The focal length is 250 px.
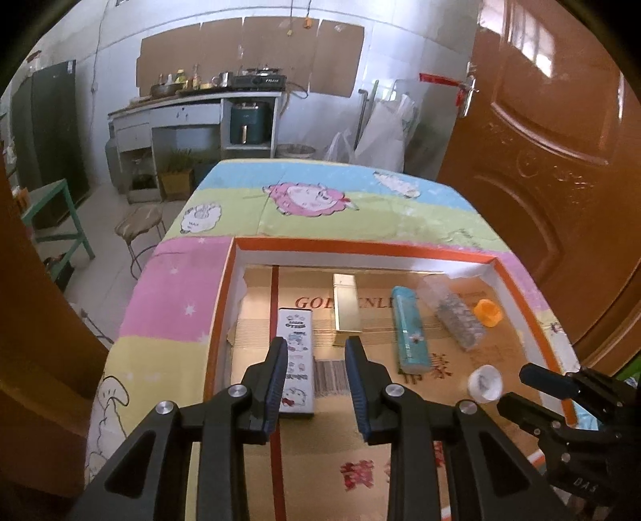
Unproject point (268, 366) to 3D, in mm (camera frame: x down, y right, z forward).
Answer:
(36, -21, 96)

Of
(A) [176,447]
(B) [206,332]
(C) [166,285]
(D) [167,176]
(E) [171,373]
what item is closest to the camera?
(A) [176,447]

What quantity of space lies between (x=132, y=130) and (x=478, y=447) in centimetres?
192.4

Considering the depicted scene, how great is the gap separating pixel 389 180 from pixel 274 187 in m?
0.23

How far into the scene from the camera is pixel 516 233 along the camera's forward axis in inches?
21.11

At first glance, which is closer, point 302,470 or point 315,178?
point 302,470

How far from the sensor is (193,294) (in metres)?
0.19

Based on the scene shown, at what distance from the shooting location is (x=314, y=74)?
1.35 meters

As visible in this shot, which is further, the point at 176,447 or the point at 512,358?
the point at 512,358

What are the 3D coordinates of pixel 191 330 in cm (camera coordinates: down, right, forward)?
(3.9, -9.7, 16.7)

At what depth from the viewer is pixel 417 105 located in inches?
56.04

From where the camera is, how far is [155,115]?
1.01 m

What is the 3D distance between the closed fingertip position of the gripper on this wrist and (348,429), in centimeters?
6.2

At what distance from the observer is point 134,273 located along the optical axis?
1.01 metres

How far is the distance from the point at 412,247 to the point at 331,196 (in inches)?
6.77

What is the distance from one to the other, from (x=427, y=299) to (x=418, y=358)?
0.243ft

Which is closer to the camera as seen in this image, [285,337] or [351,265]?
[285,337]

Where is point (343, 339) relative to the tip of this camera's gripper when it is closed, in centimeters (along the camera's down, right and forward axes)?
(0.7, 1.8, 3.8)

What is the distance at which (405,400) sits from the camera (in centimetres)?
7.2

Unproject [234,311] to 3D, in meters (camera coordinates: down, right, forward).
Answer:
(0.025, -0.066, 0.184)

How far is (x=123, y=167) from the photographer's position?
1.24 meters

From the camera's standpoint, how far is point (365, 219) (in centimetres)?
31.6

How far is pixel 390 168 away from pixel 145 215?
1.28m

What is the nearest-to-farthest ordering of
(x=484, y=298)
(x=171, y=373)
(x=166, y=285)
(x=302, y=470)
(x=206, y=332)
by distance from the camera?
(x=302, y=470)
(x=171, y=373)
(x=206, y=332)
(x=166, y=285)
(x=484, y=298)

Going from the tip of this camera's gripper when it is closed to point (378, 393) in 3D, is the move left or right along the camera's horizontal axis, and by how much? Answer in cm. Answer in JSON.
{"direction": "right", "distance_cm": 2.1}

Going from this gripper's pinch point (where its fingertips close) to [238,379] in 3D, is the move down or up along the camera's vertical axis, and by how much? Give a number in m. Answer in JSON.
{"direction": "down", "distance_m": 0.030}

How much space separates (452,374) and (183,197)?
1836 mm
